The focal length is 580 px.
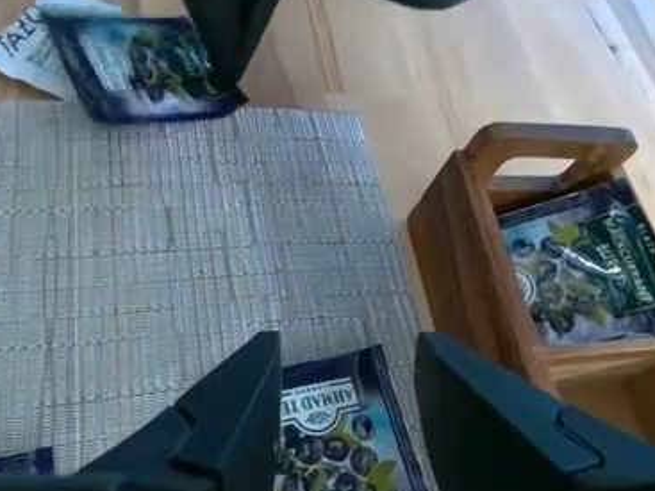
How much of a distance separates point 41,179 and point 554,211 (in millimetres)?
204

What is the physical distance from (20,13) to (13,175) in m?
0.094

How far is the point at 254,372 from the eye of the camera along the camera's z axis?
8.4cm

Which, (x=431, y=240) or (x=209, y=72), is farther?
(x=209, y=72)

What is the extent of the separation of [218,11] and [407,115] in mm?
112

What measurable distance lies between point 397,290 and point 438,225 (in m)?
0.031

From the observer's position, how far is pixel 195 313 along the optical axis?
0.213 m

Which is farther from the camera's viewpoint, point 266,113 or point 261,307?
point 266,113

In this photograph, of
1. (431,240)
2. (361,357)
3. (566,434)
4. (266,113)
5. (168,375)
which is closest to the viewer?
(566,434)

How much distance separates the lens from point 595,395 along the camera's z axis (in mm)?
231

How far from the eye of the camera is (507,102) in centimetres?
32.5

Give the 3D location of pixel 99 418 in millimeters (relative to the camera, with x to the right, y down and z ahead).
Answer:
(-75, 57, 185)

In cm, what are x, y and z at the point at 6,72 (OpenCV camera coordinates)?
(-13.9, -7.5, 24.4)

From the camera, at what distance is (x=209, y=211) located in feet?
0.778

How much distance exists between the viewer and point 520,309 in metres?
0.198

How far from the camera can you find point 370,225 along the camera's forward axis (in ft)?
0.839

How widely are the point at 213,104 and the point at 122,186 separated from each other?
0.062 m

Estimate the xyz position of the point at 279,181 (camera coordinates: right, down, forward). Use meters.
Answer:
(-0.021, -0.028, 0.254)

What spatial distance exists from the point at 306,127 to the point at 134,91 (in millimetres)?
79

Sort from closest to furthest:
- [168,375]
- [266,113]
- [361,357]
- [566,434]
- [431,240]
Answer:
[566,434] → [168,375] → [361,357] → [431,240] → [266,113]

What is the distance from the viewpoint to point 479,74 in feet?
1.089

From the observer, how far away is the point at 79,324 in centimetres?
19.9
